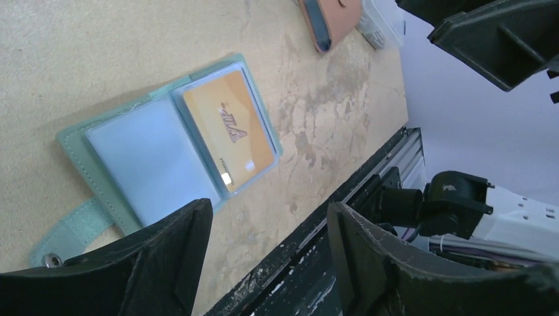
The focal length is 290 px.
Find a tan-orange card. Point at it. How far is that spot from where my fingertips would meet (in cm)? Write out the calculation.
Where the fingertips would meet: pixel (269, 206), depth ~ 14.8 cm
Tan-orange card: pixel (220, 105), depth ~ 22.0 cm
Forward = object depth - fingertip depth = 22.0 - 14.8 = 7.2 cm
Right of the fingertips ~ -4.1 cm
Down from the fingertips ~ -6.7 cm
Distance = sqrt(forward**2 + right**2 + down**2) = sqrt(7.2**2 + (-4.1)**2 + (-6.7)**2) = 10.7 cm
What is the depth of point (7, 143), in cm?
14.2
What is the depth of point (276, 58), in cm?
30.0
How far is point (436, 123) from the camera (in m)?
0.656
